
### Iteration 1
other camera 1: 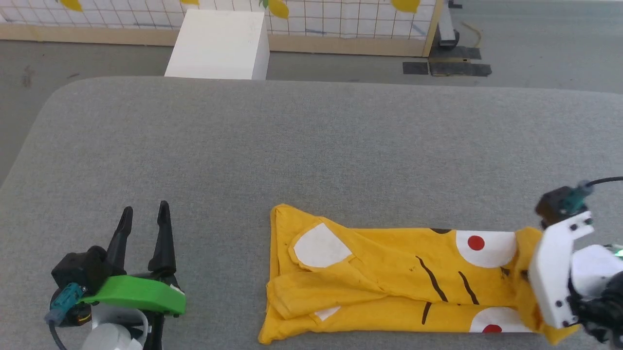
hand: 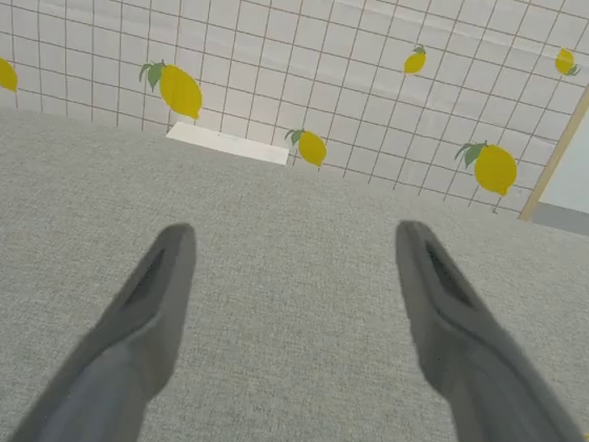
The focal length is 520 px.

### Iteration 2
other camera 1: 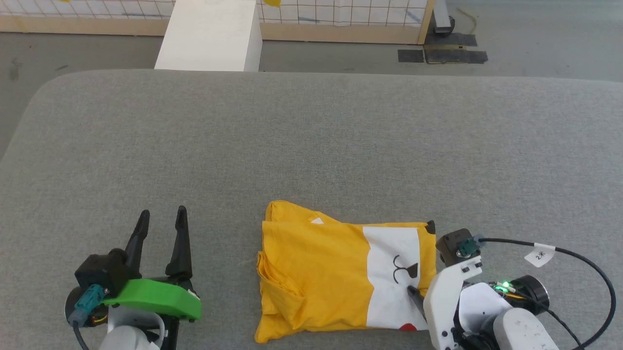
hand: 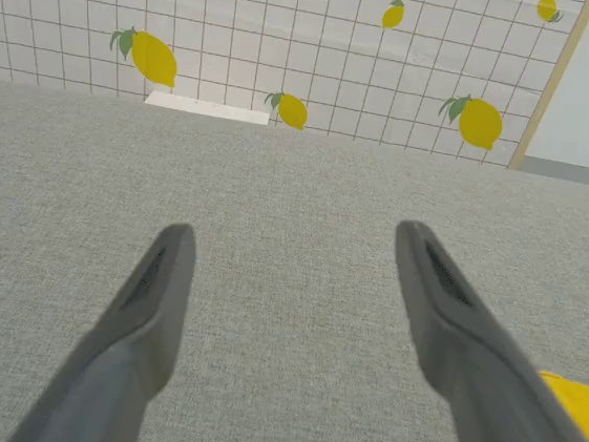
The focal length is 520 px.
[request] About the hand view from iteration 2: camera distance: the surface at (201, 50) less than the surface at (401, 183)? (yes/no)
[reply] No
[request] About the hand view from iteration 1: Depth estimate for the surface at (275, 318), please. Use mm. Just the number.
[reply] 277
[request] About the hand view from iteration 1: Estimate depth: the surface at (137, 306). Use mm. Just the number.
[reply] 88
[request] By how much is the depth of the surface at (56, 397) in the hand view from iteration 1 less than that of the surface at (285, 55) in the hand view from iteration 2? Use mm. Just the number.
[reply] 808
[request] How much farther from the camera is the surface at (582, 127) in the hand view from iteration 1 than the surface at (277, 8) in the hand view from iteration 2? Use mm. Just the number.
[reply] 246
